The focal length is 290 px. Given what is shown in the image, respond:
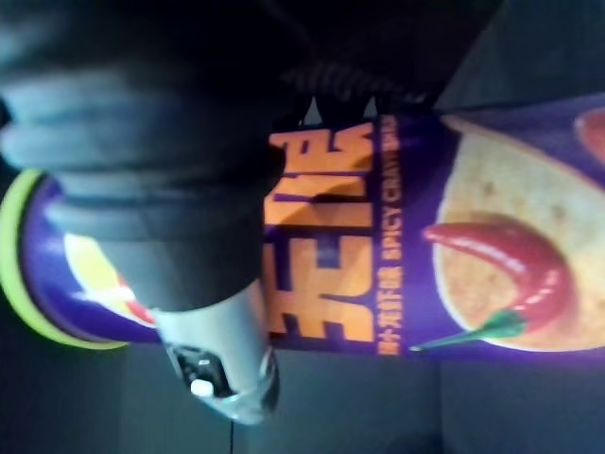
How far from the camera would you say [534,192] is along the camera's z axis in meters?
0.065

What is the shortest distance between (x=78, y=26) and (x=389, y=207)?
6.7 centimetres

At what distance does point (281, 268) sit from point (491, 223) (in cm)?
5.3

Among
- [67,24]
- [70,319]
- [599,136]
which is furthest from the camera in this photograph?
[70,319]

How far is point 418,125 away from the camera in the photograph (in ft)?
0.244

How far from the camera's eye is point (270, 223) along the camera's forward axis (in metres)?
0.079

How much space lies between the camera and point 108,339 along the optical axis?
102 millimetres

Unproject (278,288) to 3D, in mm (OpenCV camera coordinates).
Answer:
(-4, 14, 81)

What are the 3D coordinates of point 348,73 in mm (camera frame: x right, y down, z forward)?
(15, -45, 78)

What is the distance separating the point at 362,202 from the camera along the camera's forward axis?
0.074 m

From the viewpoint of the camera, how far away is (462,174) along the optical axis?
69 mm

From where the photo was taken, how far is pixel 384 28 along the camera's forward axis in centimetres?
7.2

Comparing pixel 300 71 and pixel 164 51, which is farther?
pixel 300 71

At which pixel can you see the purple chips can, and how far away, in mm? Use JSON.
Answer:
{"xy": [492, 245], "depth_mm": 67}

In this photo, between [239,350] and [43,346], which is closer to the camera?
[239,350]

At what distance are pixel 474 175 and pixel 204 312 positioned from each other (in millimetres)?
71

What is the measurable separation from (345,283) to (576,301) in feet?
0.172

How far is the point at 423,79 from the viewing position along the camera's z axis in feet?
0.275
